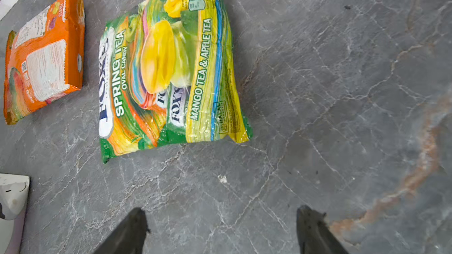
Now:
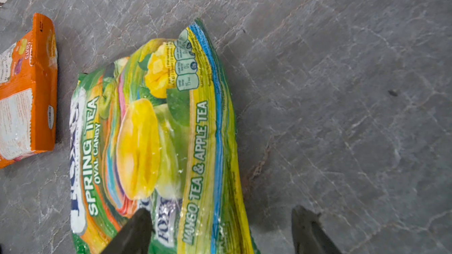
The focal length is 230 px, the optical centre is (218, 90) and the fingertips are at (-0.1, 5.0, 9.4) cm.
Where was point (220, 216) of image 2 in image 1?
[219, 97]
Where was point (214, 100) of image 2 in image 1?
[216, 19]
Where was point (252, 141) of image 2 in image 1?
[245, 57]
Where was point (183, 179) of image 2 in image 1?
[192, 72]
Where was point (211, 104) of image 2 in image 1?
[214, 21]
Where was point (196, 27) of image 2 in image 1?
out of view
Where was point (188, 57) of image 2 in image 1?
out of view
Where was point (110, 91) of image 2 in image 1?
[135, 22]
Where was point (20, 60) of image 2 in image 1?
[54, 18]
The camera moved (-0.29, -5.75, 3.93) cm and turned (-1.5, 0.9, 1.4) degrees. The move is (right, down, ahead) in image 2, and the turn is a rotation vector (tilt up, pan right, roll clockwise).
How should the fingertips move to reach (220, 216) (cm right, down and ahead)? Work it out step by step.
Match in image 1: (219, 97)
Lens distortion: small
Corrected for the turn = (219, 97) rotated by (1.5, -0.9, -1.4) degrees = (215, 91)
Disparity in y = 91 - 216 = -125 px
Pixels from centre = 91 - 90 = 1 px
Depth = (focal length × move down - pixels from centre × move ahead) / disparity = (230 × (-5.75) - 1 × 3.93) / (-125) = (-1322.5 - 3.93) / (-125) = -1326.43 / (-125) = 10.6 cm
Right of the camera ≈ 0.1 cm
Down from the camera ≈ 5.5 cm
Offset = (right, down, depth) - fingertips = (0.1, 5.5, 10.6) - (-0.1, 5.0, 9.4) = (0.2, 0.5, 1.2) cm
Between the fingers? maybe
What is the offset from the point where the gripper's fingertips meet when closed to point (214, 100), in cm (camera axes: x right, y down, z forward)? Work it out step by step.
Match in image 1: (216, 19)
Lens distortion: small, but non-square pixels can throw off triangulation
Depth ≈ 12.4 cm
Right of the camera = (x - centre x) × depth / focal length = (214 - 218) × 12.4 / 230 = -0.2 cm
Down from the camera = (y - centre y) × depth / focal length = (100 - 90) × 12.4 / 230 = 0.5 cm
Offset = (right, down, depth) - fingertips = (-0.2, 0.5, 12.4) - (-0.1, 5.0, 9.4) = (-0.1, -4.5, 3.0) cm
Between the fingers? no
